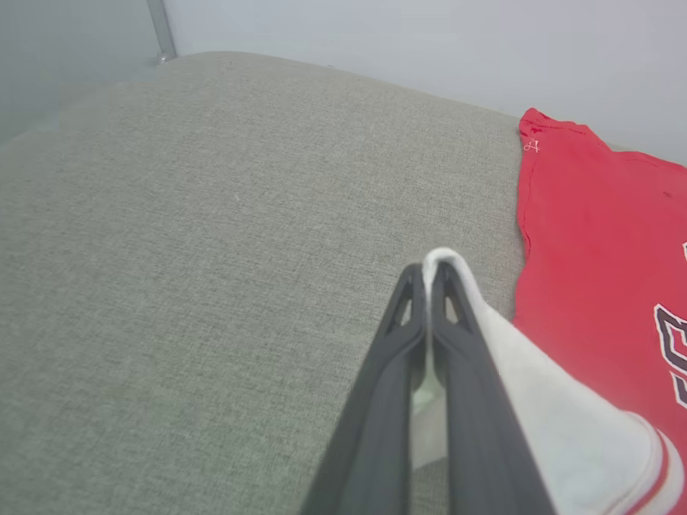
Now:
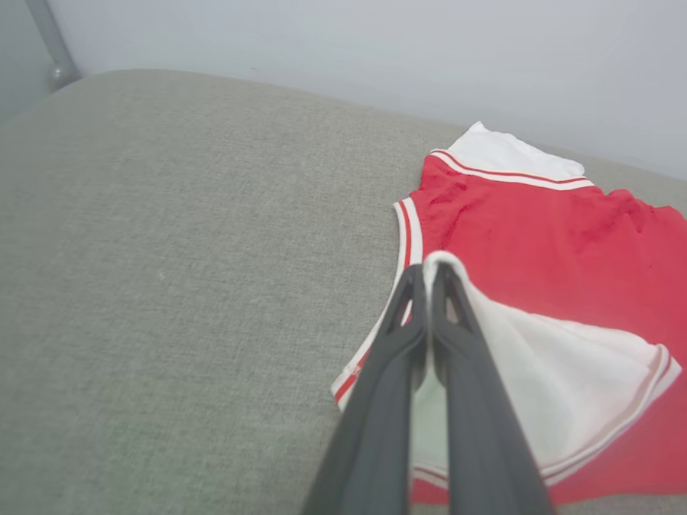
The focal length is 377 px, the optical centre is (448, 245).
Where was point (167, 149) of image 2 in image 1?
[253, 106]
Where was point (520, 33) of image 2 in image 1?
[587, 35]
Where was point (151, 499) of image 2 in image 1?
[202, 380]
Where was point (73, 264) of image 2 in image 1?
[162, 182]
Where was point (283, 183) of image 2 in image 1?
[352, 140]
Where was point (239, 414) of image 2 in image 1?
[293, 319]
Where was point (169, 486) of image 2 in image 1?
[220, 371]
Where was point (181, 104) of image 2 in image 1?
[268, 75]
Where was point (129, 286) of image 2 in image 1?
[208, 204]
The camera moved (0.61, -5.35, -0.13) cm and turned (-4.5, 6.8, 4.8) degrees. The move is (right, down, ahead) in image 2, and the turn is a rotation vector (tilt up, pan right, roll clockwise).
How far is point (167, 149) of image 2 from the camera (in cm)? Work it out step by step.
Same point in image 1: (253, 106)
Lens distortion: small
Corrected for the turn = (253, 106) rotated by (4.5, -6.8, -4.8) degrees = (171, 80)
Shift in y = 80 − 149 = -69 px
Pixels from centre = 80 − 245 = -165 px
Depth = (focal length × move down − pixels from centre × move ahead) / shift = (377 × (-5.35) − (-165) × (-0.13)) / (-69) = (-2016.95 − 21.45) / (-69) = -2038.4 / (-69) = 29.5 cm
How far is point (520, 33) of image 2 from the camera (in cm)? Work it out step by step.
Same point in image 1: (587, 35)
Lens distortion: small
Corrected for the turn = (587, 35) rotated by (4.5, -6.8, -4.8) degrees = (524, -7)
Shift in y = -7 − 33 = -40 px
Pixels from centre = -7 − 245 = -252 px
Depth = (focal length × move down − pixels from centre × move ahead) / shift = (377 × (-5.35) − (-252) × (-0.13)) / (-40) = (-2016.95 − 32.76) / (-40) = -2049.71 / (-40) = 51.2 cm
